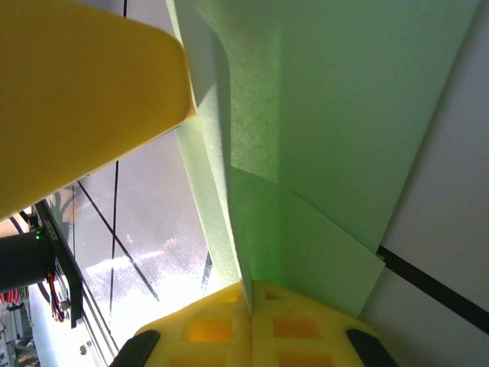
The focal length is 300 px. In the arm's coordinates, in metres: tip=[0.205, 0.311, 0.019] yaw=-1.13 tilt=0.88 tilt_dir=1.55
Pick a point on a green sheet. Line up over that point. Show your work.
Green sheet: at (333, 83)
Where the gripper would land: (273, 288)
Error right in the picture ~ 0.023 m
Error up in the picture ~ 0.061 m
Picture right, in the arm's axes = (cos(yaw), sin(yaw)) = (cos(-1.13), sin(-1.13)) = (0.427, -0.904)
Picture up, in the arm's axes = (-sin(yaw), cos(yaw)) = (0.904, 0.427)
Move = error right * picture right + error up * picture up = 0.023 * (0.427, -0.904) + 0.061 * (0.904, 0.427) = (0.065, 0.005) m
New position = tip + move = (0.205, 0.311) + (0.065, 0.005) = (0.270, 0.316) m
Distance to move = sqrt(0.065**2 + 0.005**2) = 0.065 m
Lined up before moving (within 0.02 m)? 0.065 >= 0.02, so no
